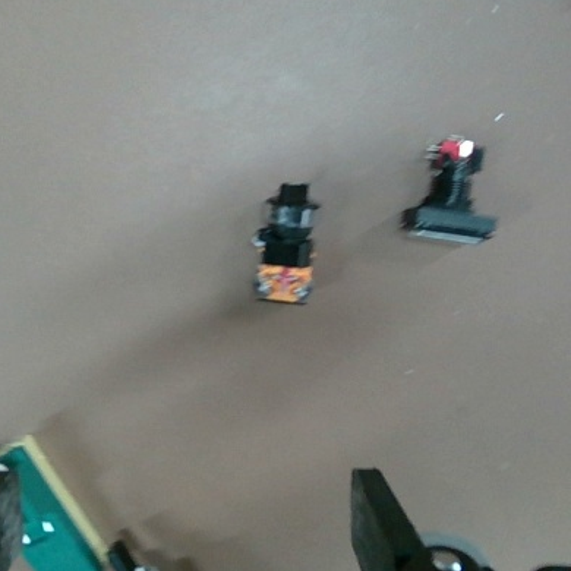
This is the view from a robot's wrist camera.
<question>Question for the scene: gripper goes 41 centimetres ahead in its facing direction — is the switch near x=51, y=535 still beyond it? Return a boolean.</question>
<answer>false</answer>
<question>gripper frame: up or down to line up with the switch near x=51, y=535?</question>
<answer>It's down in the gripper's frame.</answer>
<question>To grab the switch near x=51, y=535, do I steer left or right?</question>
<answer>Looks like left.</answer>
